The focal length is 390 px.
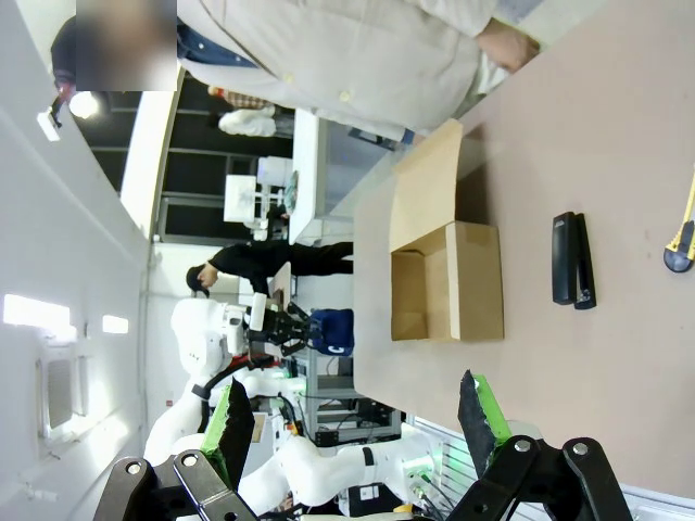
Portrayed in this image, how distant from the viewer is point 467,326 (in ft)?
1.853

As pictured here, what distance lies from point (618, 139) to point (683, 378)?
11.13 inches

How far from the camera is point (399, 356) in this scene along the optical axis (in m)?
0.935

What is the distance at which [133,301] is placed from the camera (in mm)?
5154

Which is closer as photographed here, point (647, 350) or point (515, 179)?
point (647, 350)

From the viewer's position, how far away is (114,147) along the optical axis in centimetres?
604.3

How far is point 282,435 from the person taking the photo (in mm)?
2760

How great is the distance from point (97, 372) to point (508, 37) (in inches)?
164.90

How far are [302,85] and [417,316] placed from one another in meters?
0.516

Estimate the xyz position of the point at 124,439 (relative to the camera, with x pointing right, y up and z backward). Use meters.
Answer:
(-2.731, -1.993, -4.048)

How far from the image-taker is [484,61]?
0.644m

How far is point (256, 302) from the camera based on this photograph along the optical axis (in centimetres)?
80.3

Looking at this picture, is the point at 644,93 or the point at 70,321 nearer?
the point at 644,93

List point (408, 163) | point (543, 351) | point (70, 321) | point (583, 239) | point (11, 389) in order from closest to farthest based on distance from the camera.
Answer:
1. point (583, 239)
2. point (543, 351)
3. point (408, 163)
4. point (11, 389)
5. point (70, 321)

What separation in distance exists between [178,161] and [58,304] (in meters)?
4.750

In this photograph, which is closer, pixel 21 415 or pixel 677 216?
pixel 677 216

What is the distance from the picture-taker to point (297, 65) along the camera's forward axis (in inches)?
25.62

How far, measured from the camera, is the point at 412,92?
0.704 meters

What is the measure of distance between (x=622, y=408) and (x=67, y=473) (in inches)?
132.17

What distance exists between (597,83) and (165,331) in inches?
256.04

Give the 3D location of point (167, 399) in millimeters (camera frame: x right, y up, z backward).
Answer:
(-2854, -1965, -5670)

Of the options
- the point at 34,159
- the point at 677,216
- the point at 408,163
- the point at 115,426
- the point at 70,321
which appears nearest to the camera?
the point at 677,216

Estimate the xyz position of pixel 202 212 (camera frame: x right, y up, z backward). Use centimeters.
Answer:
(-251.7, 111.8, -653.9)
